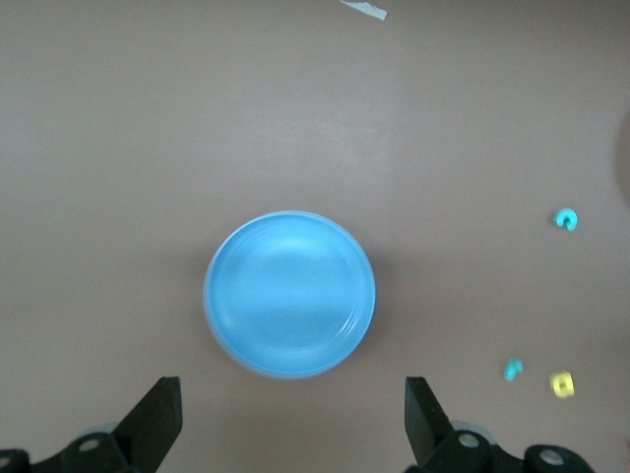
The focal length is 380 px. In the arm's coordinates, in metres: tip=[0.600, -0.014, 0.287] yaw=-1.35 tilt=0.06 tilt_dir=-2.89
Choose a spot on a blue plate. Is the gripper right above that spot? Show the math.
Blue plate: pixel (290, 292)
Spot straight below the gripper: (309, 256)
Offset right in the picture ~ -0.023 m
Offset up in the picture ~ -0.043 m
Picture right, in the arm's axes = (cos(yaw), sin(yaw)) = (cos(-1.35), sin(-1.35)) = (0.219, -0.976)
Picture up, in the arm's axes = (-sin(yaw), cos(yaw)) = (0.976, 0.219)
Move = offset right * picture right + offset up * picture up = -0.023 * (0.219, -0.976) + (-0.043) * (0.976, 0.219) = (-0.047, 0.013) m
Target = tip + move = (0.600, -0.014) + (-0.047, 0.013) = (0.553, -0.001) m
Length of the move = sqrt((-0.047)**2 + 0.013**2) = 0.049 m
Lined up (within 0.02 m)? 0.049 >= 0.02, so no
